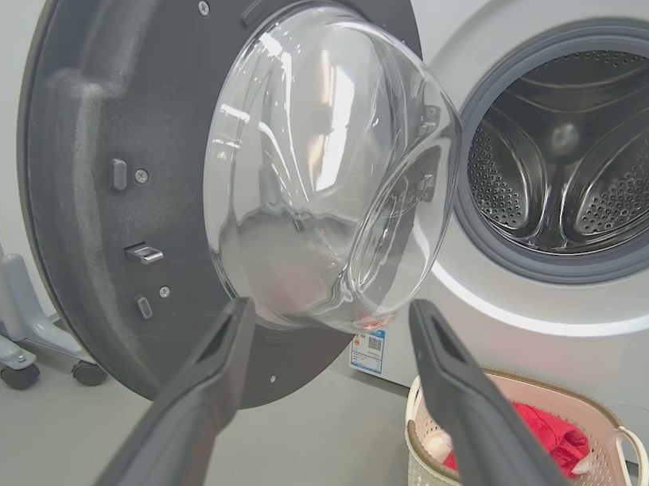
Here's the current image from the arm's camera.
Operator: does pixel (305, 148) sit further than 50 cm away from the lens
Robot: no
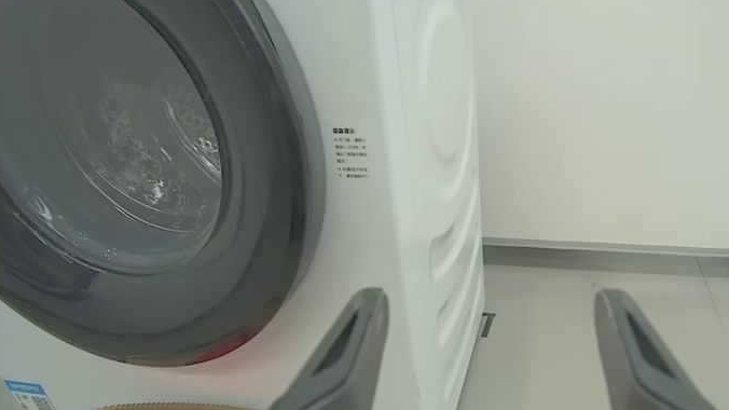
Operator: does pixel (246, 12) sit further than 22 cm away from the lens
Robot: yes
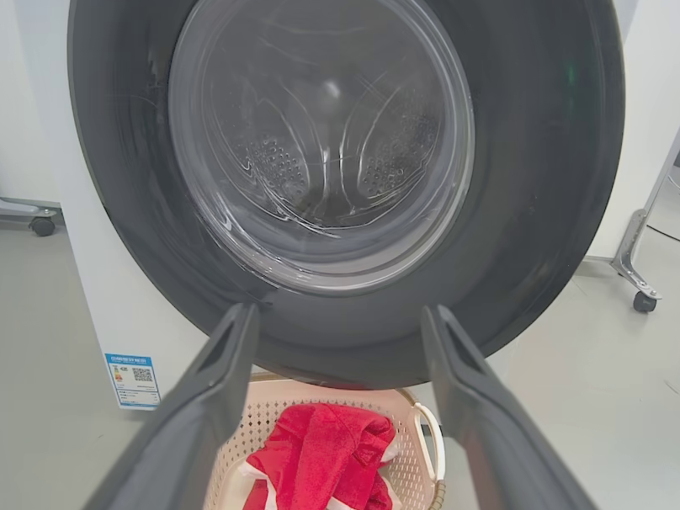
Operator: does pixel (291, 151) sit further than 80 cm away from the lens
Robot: no
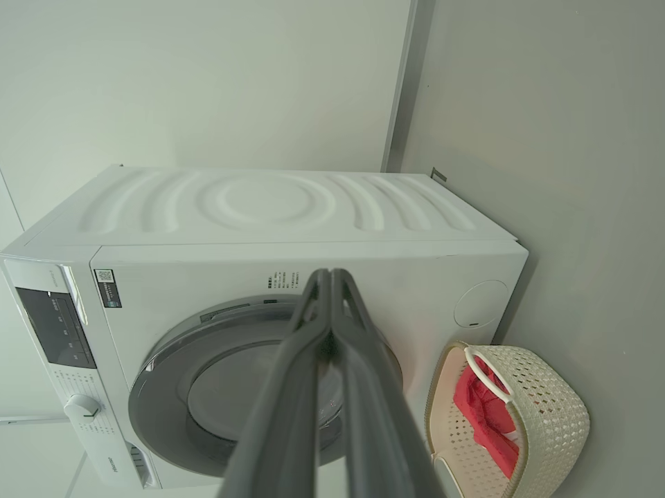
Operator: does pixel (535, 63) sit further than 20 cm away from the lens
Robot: yes
